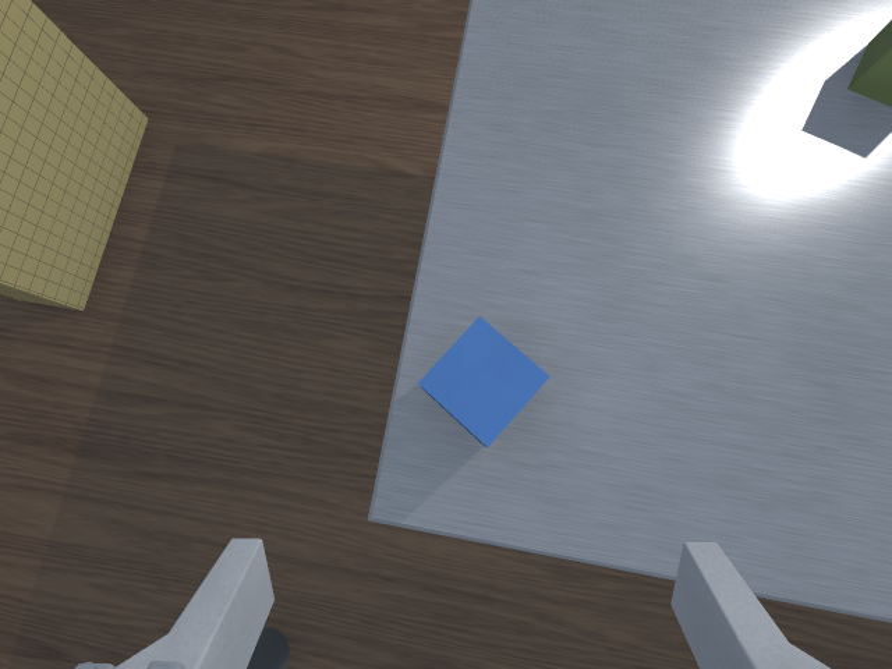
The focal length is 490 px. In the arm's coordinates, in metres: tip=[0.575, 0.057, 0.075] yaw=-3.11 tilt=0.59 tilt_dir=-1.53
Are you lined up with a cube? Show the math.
Cube: at (482, 381)
Spot straight below the gripper: (468, 515)
Gap right in the picture ~ 0.006 m
Gap up in the picture ~ 0.059 m
Picture right, in the arm's axes = (cos(yaw), sin(yaw)) = (cos(-3.11), sin(-3.11)) = (-1.000, -0.032)
Picture up, in the arm's axes = (-sin(yaw), cos(yaw)) = (0.032, -1.000)
Move = gap right * picture right + gap up * picture up = 0.006 * (-1.000, -0.032) + 0.059 * (0.032, -1.000) = (-0.004, -0.059) m
New position = tip + move = (0.575, 0.057) + (-0.004, -0.059) = (0.571, -0.002) m
Length of the move = sqrt((-0.004)**2 + (-0.059)**2) = 0.059 m
Lined up (within 0.02 m)? 0.059 >= 0.02, so no
